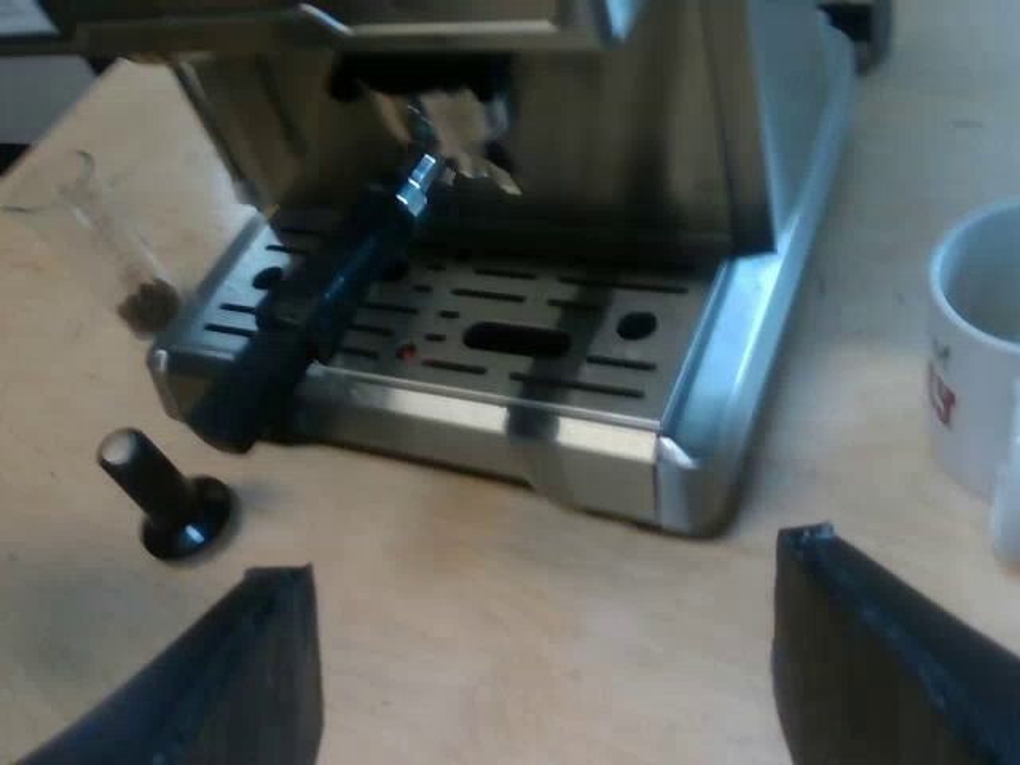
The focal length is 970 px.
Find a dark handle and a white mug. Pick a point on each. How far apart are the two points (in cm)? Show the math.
Dark handle: at (319, 313), depth ≈ 35.1 cm
White mug: at (976, 359), depth ≈ 35.8 cm
Difference across the image ≈ 23.9 cm
Depth difference = 35.8 − 35.1 = 0.7 cm
Total distance = √(difference across the image² + depth difference²) = √(23.9² + 0.7²) = 23.9 cm
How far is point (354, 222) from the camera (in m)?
0.377
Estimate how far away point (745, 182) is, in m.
0.441
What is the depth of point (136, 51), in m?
0.361
